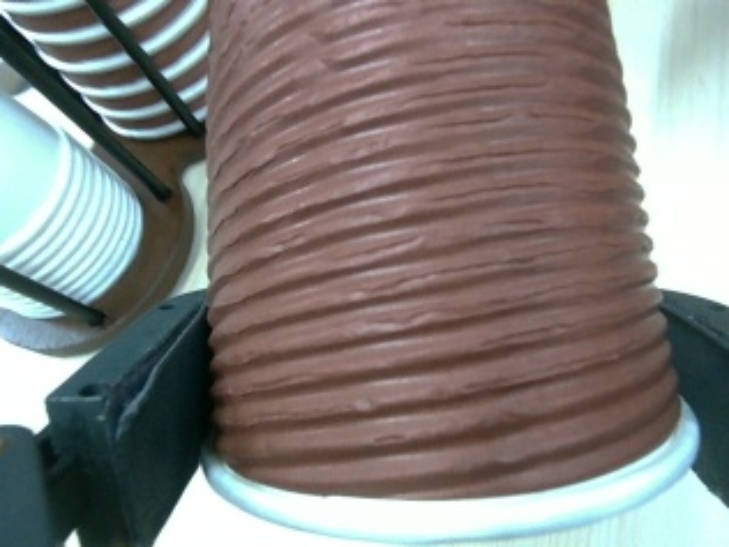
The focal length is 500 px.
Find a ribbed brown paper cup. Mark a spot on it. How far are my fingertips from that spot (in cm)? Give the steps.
Where the fingertips would meet: pixel (434, 310), depth: about 11.4 cm
Ribbed brown paper cup: pixel (441, 363), depth: about 5.5 cm
Ahead = object depth - fingertip depth = 5.5 - 11.4 = -5.9 cm
Right of the fingertips: about -0.4 cm
Down from the fingertips: about 0.2 cm
Total distance = sqrt(ahead^2 + right^2 + down^2) = sqrt((-5.9)^2 + (-0.4)^2 + 0.2^2) = 5.9 cm
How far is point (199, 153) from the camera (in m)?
0.252
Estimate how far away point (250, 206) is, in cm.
6.8
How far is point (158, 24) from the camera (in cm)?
20.7
